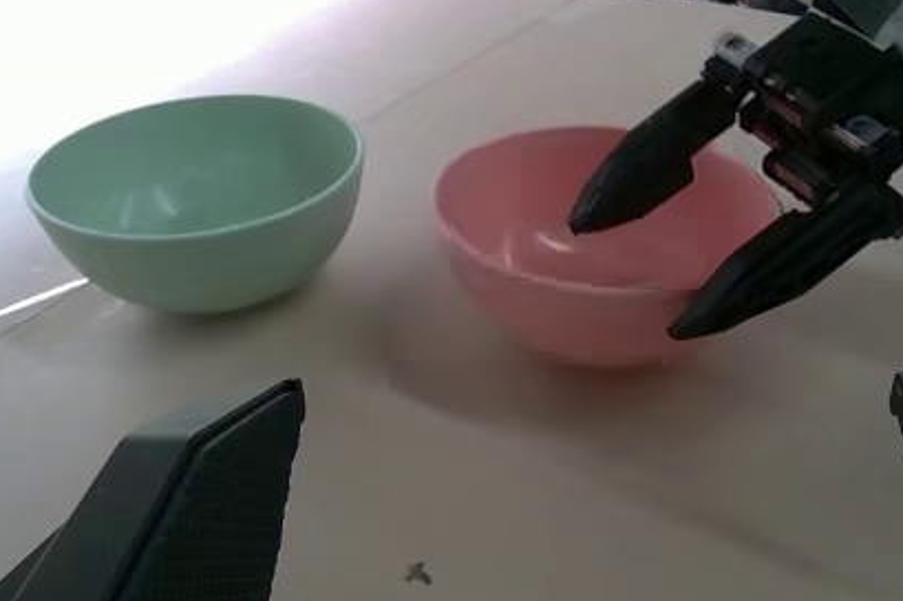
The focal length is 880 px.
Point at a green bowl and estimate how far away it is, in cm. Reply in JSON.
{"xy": [204, 204], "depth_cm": 40.3}
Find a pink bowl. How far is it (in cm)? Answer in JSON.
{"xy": [524, 197], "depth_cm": 37.3}
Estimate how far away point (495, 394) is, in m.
0.308
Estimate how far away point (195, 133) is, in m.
0.407
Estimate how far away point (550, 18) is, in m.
0.701
